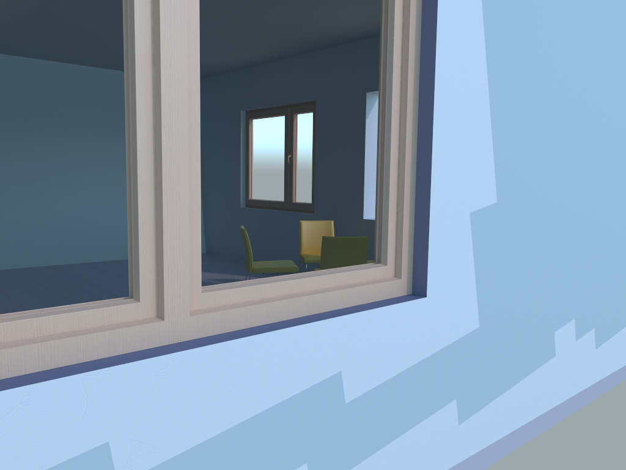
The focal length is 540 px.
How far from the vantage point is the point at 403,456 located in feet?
6.32

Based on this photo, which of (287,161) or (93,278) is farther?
(287,161)

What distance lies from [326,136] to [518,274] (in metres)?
3.81

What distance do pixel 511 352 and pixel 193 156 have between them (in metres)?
1.71

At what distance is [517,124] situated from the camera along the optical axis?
2244mm

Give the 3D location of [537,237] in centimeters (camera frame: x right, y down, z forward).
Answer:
(102, 1, 245)

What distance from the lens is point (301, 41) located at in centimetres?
554

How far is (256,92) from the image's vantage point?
6.79m

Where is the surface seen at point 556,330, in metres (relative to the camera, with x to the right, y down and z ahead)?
(1.20, 0.47, 2.67)

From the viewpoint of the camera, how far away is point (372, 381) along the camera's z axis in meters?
1.78

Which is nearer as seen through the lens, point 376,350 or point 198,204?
point 198,204

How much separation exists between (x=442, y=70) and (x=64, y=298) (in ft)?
13.9

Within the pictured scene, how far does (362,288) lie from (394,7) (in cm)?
95

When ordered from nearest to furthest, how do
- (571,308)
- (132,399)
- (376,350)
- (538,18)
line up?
(132,399) < (376,350) < (538,18) < (571,308)

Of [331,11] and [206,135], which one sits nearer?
[331,11]

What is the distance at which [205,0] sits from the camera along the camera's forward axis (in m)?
4.28

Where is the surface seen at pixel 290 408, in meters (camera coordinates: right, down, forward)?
(-0.07, 0.50, 1.55)

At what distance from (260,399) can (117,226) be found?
6176 millimetres

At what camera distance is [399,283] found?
1932 mm

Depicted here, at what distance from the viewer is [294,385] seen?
155 cm

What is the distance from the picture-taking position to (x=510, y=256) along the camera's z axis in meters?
2.30

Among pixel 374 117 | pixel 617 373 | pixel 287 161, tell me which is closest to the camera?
pixel 617 373

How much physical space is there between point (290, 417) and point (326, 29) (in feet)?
14.0
